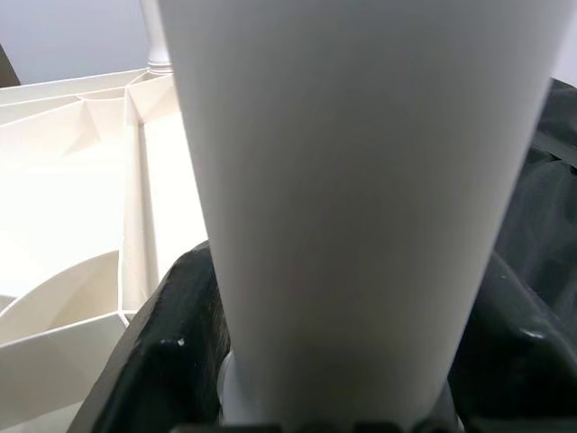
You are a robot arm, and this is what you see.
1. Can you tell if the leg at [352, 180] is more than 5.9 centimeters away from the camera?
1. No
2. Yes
1
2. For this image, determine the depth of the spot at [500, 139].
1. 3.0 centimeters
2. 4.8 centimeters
2
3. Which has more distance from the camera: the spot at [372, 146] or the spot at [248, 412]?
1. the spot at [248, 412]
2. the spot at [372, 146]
1
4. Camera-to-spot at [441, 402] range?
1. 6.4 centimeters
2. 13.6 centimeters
1
